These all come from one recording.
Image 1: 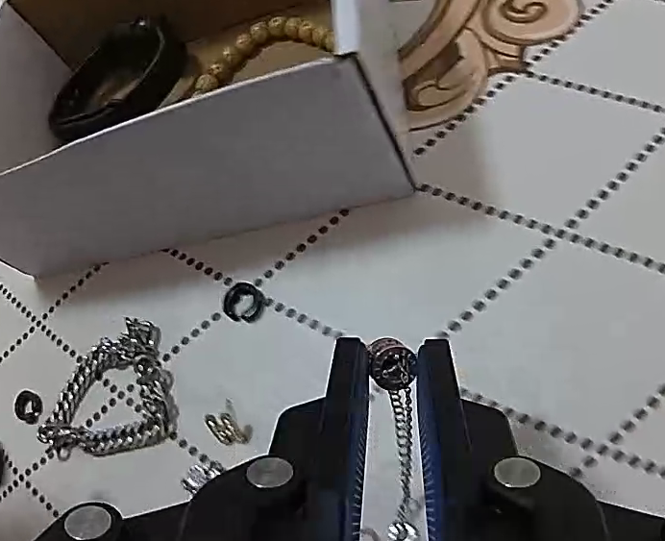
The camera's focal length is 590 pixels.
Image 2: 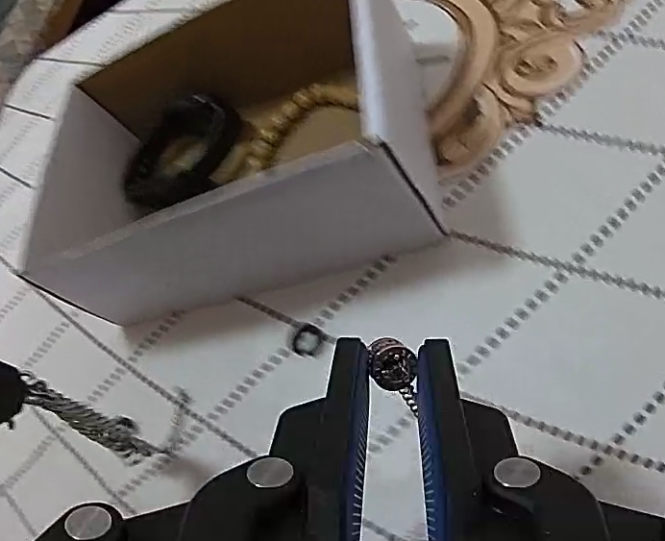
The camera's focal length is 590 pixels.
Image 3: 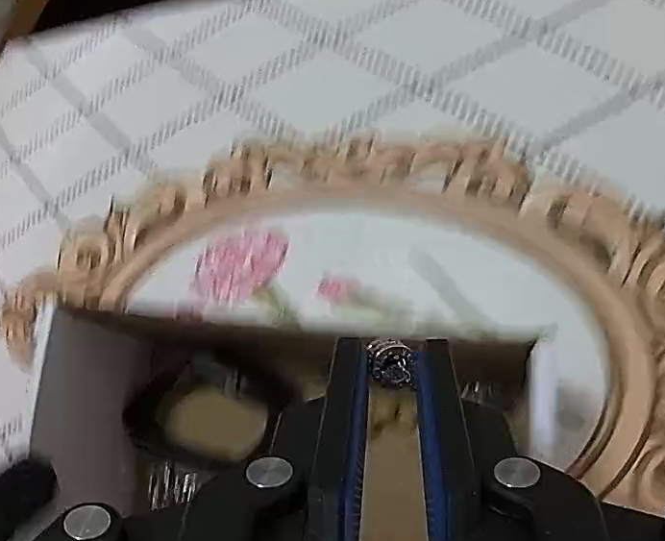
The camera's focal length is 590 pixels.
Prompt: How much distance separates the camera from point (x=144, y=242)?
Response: 29.6 centimeters

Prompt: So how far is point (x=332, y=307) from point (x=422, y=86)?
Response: 11.5 centimeters

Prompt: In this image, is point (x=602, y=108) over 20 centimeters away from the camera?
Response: Yes

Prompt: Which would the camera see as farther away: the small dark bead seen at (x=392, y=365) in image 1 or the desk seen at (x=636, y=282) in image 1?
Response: The desk

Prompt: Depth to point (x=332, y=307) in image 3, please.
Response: 25.3 centimeters

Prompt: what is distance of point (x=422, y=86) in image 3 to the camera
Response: 27.3 centimeters

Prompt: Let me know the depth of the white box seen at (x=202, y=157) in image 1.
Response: 17.3 centimeters

